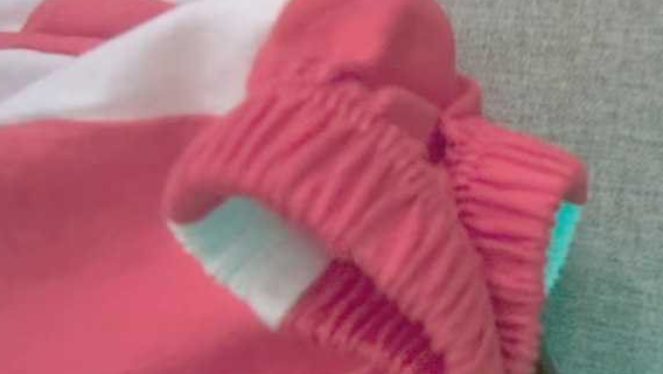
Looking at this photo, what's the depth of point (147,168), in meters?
0.125 m
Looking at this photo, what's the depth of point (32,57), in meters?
0.148 m
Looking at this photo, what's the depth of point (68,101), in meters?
0.127 m
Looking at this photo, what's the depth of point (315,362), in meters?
0.101 m
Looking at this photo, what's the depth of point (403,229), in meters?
0.072 m
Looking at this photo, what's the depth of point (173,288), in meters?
0.119 m
